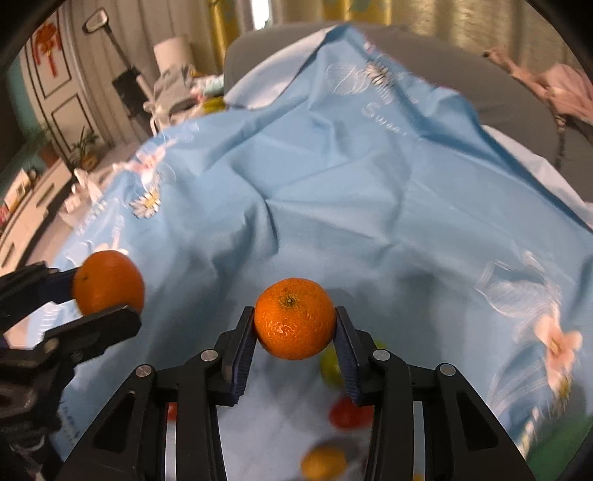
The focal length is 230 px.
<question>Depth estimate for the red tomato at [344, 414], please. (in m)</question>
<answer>About 0.105m.</answer>
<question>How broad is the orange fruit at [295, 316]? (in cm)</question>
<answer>About 3.8cm.</answer>
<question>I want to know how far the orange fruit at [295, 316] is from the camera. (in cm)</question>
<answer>About 9.6cm.</answer>
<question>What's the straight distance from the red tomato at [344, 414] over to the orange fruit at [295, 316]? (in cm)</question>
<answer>About 7.2cm.</answer>
